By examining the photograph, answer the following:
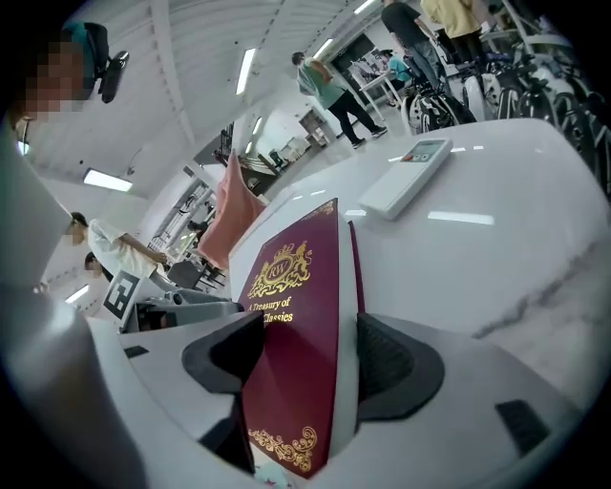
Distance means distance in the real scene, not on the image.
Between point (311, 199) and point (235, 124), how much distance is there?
6.606 metres

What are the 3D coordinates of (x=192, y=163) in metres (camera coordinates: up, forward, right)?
(2.128, 2.959, -3.087)

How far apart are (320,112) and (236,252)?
5.211m

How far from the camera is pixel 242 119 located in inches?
157.79

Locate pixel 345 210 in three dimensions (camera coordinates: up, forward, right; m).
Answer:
(0.059, 0.253, 0.067)

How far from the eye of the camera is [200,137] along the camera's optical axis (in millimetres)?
2922

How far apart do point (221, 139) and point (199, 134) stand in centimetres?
463.0

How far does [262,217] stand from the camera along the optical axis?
72.1 centimetres

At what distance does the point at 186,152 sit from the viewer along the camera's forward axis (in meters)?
2.825

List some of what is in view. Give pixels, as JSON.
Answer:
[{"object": "book", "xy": [295, 325]}]

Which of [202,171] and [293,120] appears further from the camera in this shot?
[293,120]

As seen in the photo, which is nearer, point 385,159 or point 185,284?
point 385,159

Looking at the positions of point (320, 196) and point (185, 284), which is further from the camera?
point (185, 284)

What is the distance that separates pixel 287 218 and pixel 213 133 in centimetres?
484.8

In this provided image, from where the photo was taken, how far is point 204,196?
3010 millimetres

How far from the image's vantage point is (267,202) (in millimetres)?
3518

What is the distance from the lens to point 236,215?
0.838m

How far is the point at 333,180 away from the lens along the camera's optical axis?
0.382 meters
